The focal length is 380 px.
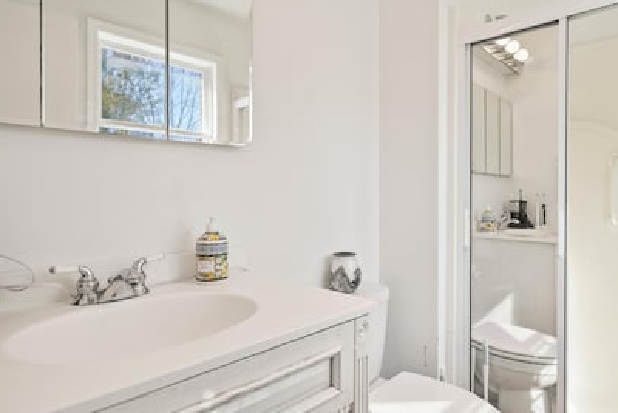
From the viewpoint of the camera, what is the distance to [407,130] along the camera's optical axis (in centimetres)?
169

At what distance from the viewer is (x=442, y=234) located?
162 cm

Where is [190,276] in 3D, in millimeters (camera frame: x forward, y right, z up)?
(1159, -330, -199)

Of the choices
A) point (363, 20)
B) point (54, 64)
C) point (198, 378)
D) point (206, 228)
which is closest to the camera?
point (198, 378)

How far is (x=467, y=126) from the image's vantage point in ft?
5.56

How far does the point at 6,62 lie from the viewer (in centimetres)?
90

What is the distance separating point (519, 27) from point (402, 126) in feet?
2.14

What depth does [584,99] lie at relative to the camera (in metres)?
1.58

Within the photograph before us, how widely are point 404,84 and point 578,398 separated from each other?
1.58 meters

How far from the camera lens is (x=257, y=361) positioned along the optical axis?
68 cm

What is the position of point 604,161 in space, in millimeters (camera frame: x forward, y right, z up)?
(1608, 1374, 208)

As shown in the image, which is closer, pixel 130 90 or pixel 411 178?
pixel 130 90

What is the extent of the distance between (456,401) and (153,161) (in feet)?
3.90

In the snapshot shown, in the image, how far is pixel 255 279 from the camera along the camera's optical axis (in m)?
1.13

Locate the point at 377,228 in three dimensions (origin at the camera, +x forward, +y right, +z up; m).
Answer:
(1.79, 0.34, -0.10)

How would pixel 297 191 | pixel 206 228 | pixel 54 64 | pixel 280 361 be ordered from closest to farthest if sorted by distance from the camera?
pixel 280 361
pixel 54 64
pixel 206 228
pixel 297 191

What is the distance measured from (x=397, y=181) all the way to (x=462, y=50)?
67 cm

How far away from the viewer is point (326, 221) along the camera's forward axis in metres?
1.56

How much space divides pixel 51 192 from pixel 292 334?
0.66 metres

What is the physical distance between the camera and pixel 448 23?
163cm

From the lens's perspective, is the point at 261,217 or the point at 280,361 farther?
the point at 261,217

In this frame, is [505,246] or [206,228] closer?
[206,228]

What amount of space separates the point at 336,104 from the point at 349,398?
3.69 feet
